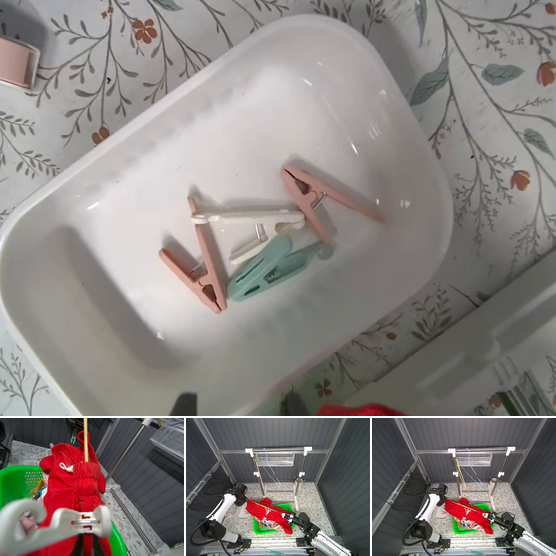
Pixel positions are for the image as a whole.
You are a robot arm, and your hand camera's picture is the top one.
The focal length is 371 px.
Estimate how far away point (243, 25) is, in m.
0.251
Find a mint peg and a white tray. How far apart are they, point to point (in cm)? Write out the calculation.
Mint peg: at (263, 270), depth ≈ 24.9 cm
White tray: at (63, 244), depth ≈ 25.1 cm
Difference in the image plane ≈ 13.6 cm
Depth difference = 25.1 - 24.9 = 0.2 cm
Straight-line distance = sqrt(difference in the image plane^2 + depth difference^2) = sqrt(13.6^2 + 0.2^2) = 13.6 cm
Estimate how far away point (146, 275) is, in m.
0.262
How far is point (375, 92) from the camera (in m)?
0.207
